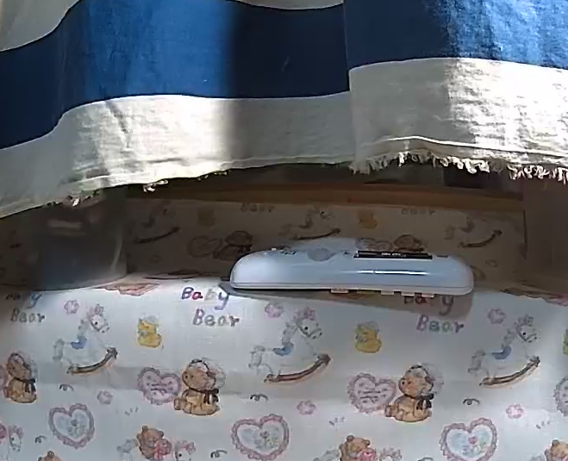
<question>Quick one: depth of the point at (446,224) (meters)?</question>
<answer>0.417</answer>
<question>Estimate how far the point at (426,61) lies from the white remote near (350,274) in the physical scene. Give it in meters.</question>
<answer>0.123</answer>
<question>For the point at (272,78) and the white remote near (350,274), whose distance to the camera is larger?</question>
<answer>point at (272,78)</answer>
